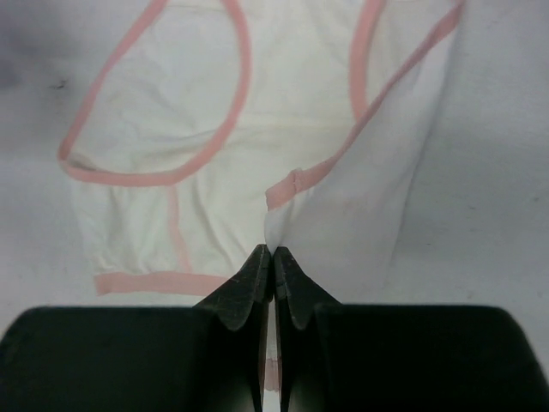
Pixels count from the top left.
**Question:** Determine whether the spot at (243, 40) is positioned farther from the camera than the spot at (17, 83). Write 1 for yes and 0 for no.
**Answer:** 0

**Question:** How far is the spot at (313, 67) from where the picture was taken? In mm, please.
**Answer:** I'd estimate 197 millimeters.

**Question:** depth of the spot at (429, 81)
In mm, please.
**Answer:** Somewhere near 187 millimeters.

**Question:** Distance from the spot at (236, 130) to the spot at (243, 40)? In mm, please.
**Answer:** Looks like 53 millimeters.

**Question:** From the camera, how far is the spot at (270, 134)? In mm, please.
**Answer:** I'd say 211 millimeters.

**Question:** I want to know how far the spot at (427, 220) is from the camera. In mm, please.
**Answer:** Looks like 204 millimeters.

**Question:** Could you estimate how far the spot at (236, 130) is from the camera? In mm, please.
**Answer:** Estimated at 215 millimeters.

